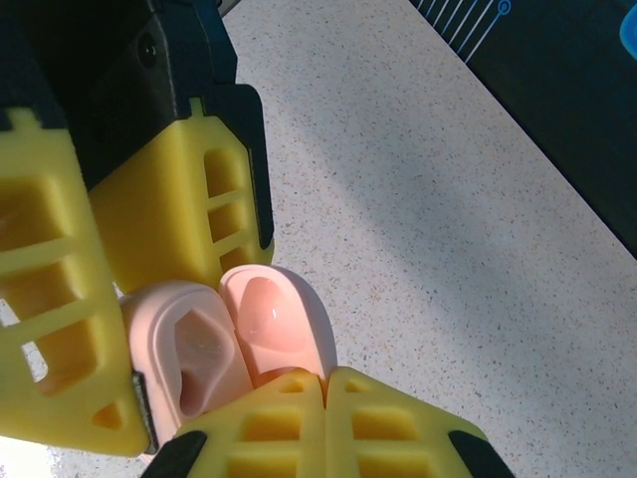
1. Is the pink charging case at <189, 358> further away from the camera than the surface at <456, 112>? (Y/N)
N.
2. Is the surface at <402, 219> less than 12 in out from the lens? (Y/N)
N.
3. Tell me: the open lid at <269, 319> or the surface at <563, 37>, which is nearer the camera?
open lid at <269, 319>
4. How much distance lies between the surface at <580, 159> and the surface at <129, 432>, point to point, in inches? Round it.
22
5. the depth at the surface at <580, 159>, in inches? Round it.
19
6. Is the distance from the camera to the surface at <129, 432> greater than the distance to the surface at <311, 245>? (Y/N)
N.
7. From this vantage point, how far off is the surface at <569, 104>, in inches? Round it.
18
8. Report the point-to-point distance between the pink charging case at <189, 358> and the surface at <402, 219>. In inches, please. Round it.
15
